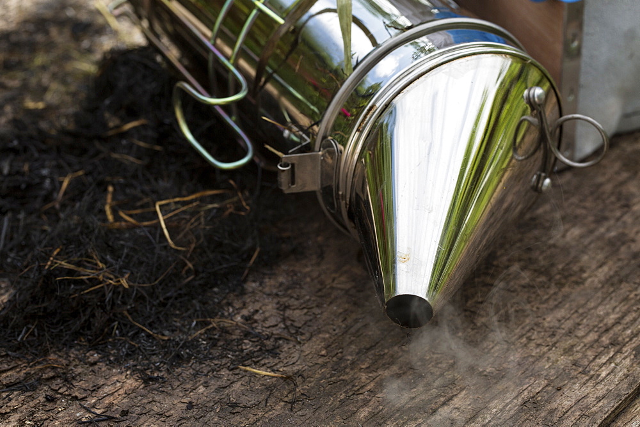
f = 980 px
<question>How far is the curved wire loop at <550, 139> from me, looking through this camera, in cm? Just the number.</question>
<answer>44.9</answer>
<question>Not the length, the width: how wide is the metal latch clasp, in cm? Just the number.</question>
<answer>1.9</answer>
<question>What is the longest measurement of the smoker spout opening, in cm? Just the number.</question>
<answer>2.0</answer>
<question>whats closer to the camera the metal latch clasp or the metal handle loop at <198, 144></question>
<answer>metal latch clasp</answer>
